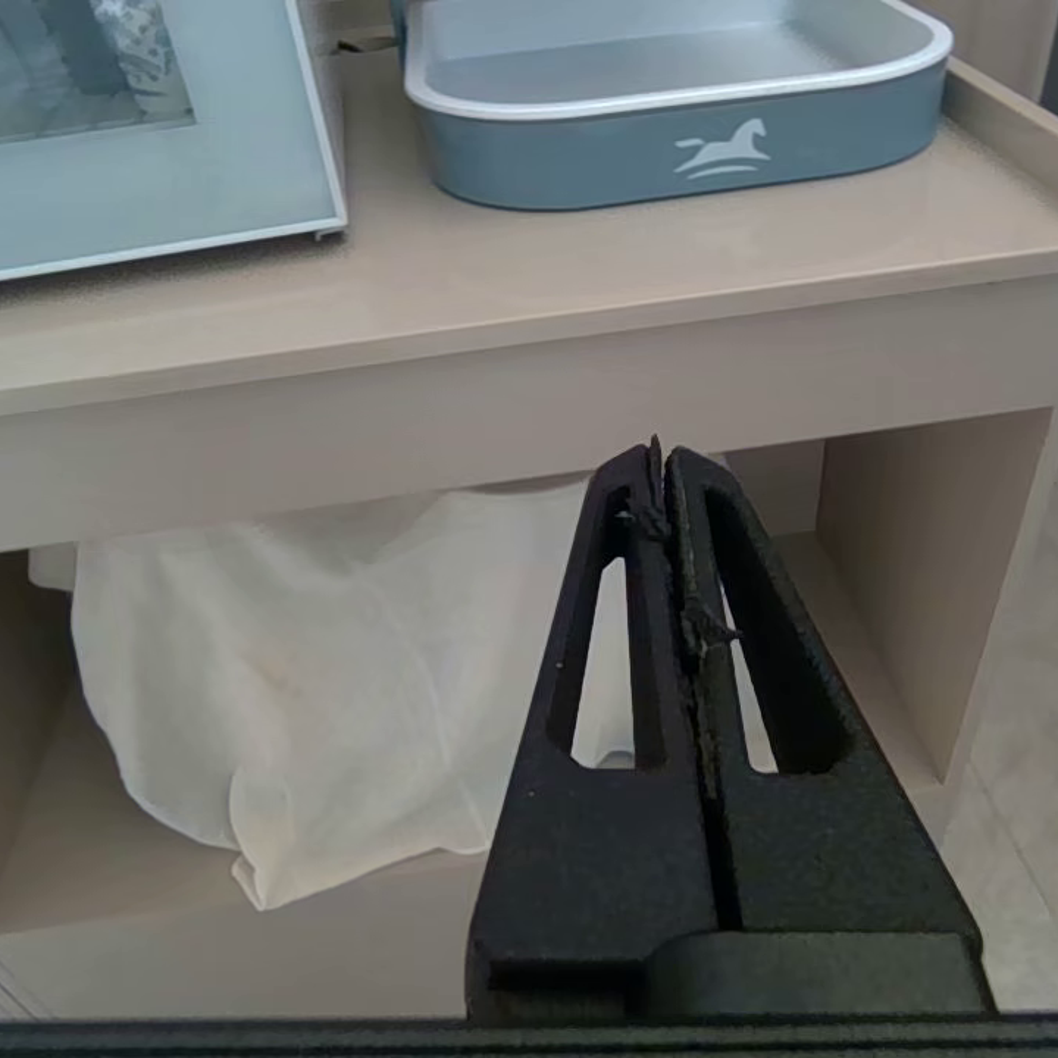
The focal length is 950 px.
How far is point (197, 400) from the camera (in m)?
0.474
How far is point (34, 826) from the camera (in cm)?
83.2
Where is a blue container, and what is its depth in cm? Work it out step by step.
Position in the image: (810, 108)
Edge pixels: (418, 105), (941, 105)
Size in pixels = 941 - 418 = 523 px
True size: about 31.2 cm
Depth = focal length * true size / size in pixels = 950 * 31.2 / 523 = 56.7 cm
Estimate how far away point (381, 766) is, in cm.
76.1
